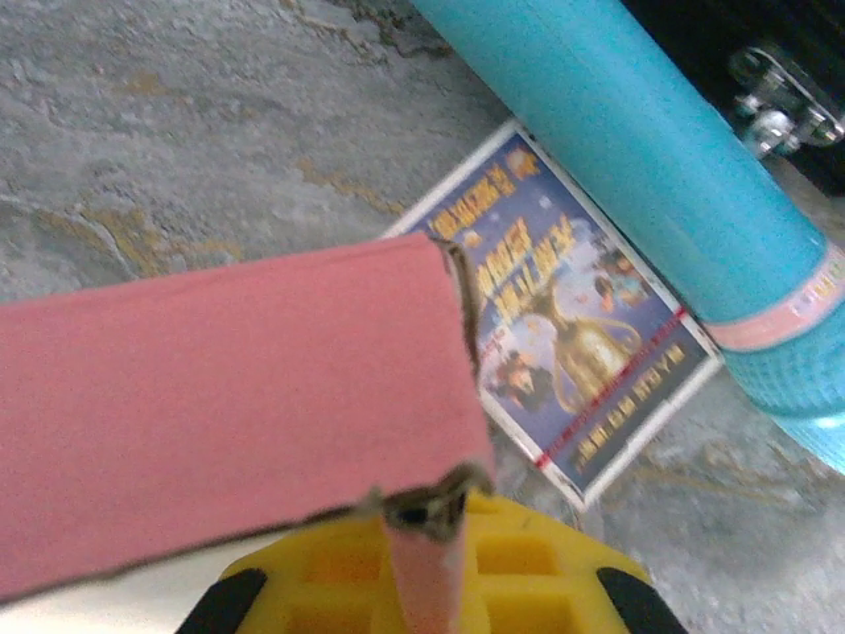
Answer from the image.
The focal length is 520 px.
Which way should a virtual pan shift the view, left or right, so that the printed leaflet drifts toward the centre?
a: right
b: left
a
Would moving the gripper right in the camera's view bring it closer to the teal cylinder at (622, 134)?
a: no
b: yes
b
